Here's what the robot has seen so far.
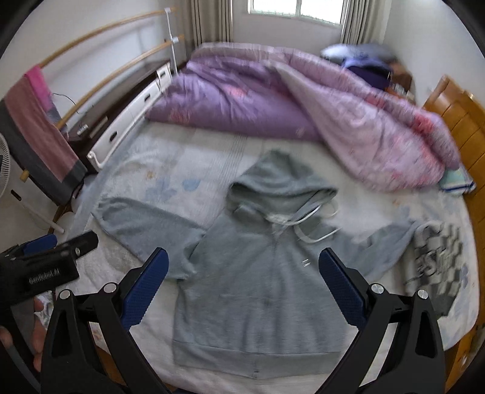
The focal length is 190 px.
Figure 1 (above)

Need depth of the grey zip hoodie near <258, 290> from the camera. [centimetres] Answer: Around 41.4 centimetres.
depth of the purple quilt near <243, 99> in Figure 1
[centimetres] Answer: Around 71.6 centimetres.
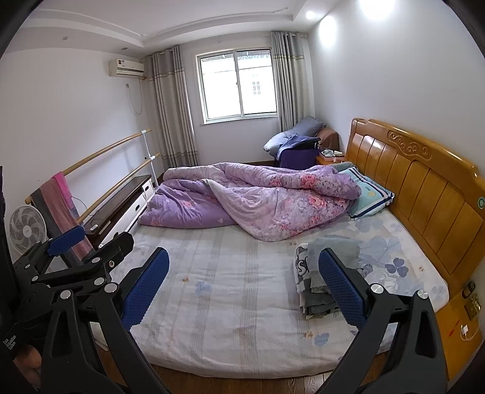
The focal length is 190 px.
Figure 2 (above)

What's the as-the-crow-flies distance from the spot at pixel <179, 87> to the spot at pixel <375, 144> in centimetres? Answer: Around 326.3 centimetres.
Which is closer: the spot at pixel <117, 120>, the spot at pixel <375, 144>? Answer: The spot at pixel <375, 144>.
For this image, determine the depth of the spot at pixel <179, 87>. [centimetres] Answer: Around 291.6 centimetres.
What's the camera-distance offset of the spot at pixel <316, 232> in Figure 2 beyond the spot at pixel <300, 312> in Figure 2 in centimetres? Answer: Around 44.7 centimetres.
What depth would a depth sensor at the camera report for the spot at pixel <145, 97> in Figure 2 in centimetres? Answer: Around 296.4 centimetres.
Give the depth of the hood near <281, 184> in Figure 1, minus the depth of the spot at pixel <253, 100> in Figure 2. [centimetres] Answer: -265.0 centimetres.
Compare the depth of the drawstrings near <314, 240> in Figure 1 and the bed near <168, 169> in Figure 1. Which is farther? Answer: The bed.
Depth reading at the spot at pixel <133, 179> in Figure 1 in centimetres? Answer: Around 57.6 centimetres.
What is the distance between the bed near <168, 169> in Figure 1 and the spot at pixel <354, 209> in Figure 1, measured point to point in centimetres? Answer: Around 64.9 centimetres.
